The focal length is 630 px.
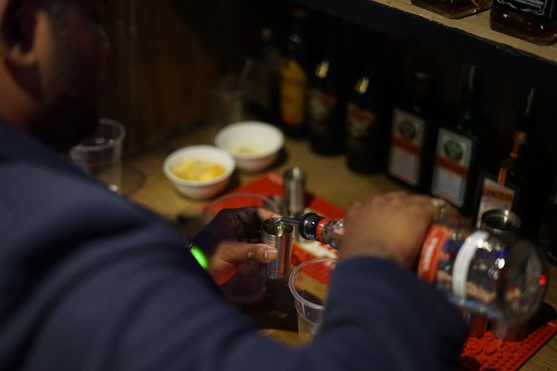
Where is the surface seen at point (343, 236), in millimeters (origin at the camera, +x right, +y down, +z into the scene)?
(73, 57, 713)

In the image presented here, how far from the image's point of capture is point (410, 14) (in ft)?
2.85

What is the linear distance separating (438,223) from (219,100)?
35.7 inches

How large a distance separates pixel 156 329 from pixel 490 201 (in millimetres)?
749

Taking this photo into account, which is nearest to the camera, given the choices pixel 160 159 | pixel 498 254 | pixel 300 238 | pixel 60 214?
pixel 60 214

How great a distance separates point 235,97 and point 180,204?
1.11 ft

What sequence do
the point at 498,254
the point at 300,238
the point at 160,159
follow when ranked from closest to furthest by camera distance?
the point at 498,254 < the point at 300,238 < the point at 160,159

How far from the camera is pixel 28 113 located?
663 mm

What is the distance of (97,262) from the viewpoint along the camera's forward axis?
0.55 meters

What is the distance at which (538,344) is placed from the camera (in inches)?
38.3

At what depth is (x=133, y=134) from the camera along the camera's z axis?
4.77 feet

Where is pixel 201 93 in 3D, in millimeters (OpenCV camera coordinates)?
(-188, -226, 1558)

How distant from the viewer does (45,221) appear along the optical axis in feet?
1.79

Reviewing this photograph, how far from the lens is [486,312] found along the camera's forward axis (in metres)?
0.77

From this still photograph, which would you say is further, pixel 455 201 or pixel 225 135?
pixel 225 135

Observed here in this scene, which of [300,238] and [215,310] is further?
[300,238]

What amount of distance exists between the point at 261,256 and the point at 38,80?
39cm

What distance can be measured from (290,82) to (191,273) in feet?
2.99

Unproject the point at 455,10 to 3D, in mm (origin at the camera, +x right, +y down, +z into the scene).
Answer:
(238, -235, 849)

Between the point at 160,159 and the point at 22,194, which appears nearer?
the point at 22,194

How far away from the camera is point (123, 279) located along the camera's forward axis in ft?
1.80

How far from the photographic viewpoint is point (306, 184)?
4.49 feet

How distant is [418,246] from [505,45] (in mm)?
290
